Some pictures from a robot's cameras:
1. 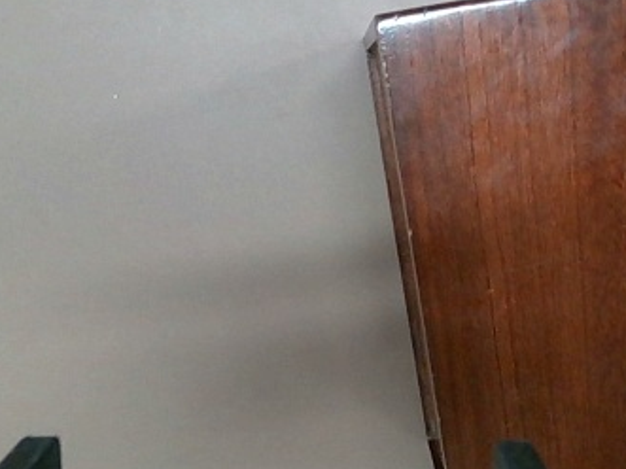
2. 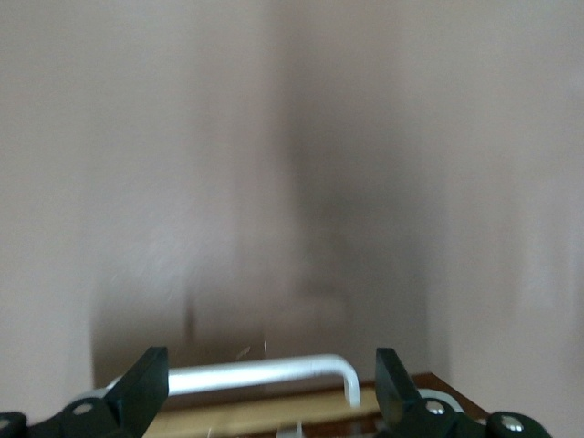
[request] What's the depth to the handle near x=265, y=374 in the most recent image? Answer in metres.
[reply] Approx. 0.232 m.
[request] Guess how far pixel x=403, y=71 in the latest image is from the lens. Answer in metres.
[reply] Approx. 0.399 m.
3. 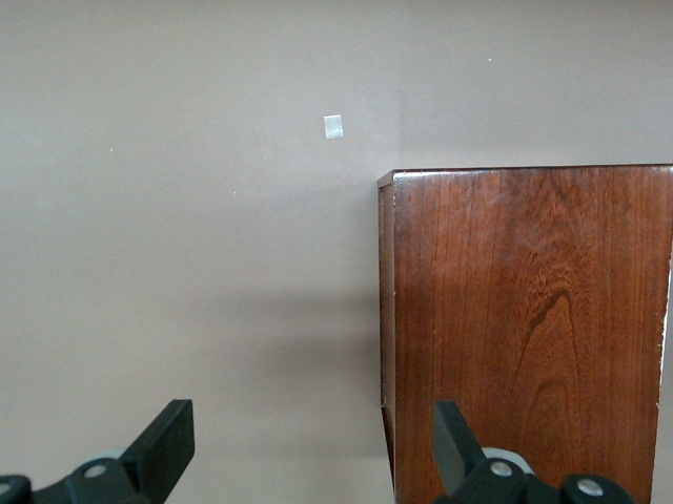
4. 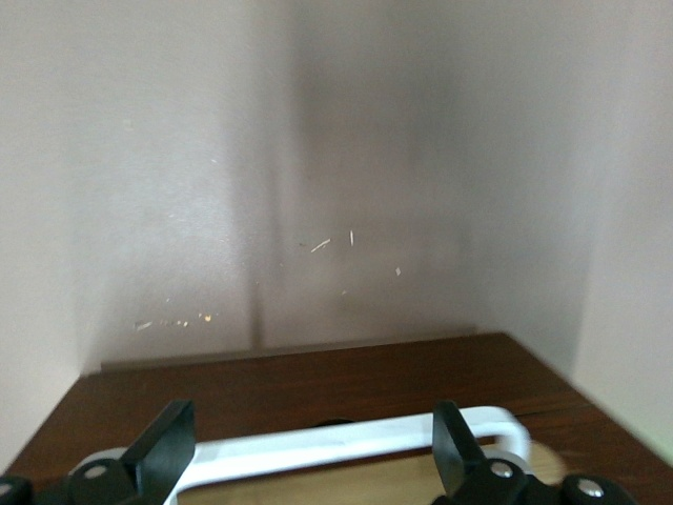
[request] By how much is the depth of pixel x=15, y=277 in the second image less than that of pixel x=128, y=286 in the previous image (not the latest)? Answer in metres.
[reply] 0.255 m.
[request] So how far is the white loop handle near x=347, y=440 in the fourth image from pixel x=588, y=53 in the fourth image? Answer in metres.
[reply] Approx. 0.322 m.
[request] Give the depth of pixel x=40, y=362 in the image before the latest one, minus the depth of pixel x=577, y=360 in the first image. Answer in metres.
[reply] 0.216 m.
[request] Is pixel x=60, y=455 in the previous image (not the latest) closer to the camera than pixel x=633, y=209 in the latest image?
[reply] Nope.
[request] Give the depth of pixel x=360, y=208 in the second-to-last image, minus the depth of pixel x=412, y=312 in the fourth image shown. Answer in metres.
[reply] 0.235 m.
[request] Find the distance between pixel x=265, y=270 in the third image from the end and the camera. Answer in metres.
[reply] Approx. 0.377 m.
